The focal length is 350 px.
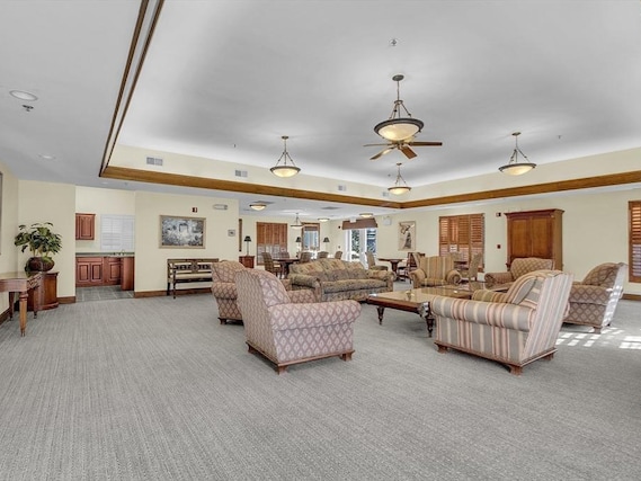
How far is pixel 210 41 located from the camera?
321 cm

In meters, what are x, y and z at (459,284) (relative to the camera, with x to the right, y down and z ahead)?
(2.94, 0.93, 7.54)

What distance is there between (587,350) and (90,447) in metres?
5.13

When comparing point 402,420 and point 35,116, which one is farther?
point 35,116

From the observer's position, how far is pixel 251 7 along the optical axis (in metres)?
2.76

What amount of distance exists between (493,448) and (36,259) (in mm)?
7345

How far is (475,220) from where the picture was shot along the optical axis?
444 inches

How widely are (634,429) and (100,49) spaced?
14.8 ft

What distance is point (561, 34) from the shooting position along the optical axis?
331 centimetres

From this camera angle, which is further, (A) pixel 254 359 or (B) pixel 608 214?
(B) pixel 608 214

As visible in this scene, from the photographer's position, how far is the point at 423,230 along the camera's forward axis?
1287 cm

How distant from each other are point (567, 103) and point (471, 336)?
3.58m

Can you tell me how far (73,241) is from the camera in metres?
7.18

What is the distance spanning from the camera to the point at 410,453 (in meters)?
2.14

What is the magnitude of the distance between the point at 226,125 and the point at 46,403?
4.28m

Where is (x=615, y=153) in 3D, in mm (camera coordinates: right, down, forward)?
(5992, -1767, 7336)

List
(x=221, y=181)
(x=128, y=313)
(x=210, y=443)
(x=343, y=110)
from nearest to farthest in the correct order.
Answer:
(x=210, y=443) → (x=343, y=110) → (x=128, y=313) → (x=221, y=181)

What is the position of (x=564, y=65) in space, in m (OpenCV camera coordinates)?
(2.65, -1.90, 3.90)

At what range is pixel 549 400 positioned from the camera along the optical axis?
2.93 meters

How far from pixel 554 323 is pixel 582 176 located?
5.60 meters

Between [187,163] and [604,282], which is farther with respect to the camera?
[187,163]

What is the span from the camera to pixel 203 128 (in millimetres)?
5681

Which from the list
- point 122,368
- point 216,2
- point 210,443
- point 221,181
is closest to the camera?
point 210,443
